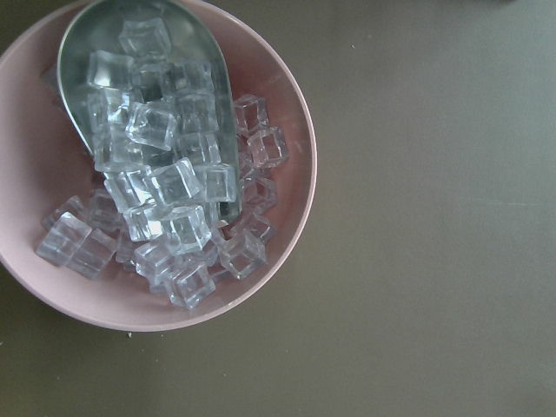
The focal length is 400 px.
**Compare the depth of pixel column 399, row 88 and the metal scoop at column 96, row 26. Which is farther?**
Pixel column 399, row 88

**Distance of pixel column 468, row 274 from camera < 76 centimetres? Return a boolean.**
True

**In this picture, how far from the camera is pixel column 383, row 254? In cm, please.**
Approximately 35.0 centimetres

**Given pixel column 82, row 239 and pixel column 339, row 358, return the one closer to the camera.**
Pixel column 82, row 239

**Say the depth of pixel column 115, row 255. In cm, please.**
Approximately 28.1 centimetres

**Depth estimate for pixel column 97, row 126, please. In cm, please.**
Approximately 24.2 centimetres

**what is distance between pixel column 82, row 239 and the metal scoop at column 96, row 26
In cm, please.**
Approximately 13.1 centimetres

